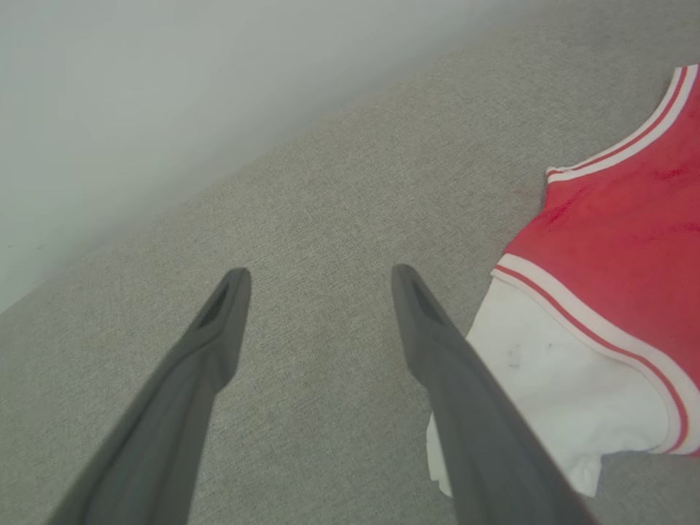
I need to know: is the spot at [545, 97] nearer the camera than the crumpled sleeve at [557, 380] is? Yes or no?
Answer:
No.
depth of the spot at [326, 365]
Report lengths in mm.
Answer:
236 mm.
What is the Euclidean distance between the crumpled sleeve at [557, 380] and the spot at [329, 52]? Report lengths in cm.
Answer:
47.5 cm.
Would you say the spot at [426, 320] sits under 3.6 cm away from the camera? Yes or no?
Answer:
No.
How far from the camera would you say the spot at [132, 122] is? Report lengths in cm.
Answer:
43.7 cm.
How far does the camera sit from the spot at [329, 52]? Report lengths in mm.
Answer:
481 mm.
